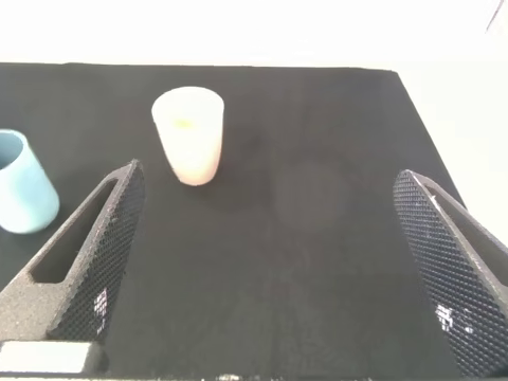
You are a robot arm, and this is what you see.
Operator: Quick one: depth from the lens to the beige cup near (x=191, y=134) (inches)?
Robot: The depth is 14.6 inches.
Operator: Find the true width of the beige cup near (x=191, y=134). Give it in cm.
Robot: Best guess: 7.2 centimetres.
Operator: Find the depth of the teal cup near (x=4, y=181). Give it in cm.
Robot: I'd estimate 33.1 centimetres.
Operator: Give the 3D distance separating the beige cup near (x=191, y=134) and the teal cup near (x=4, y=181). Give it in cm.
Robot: I'd say 18.7 centimetres.
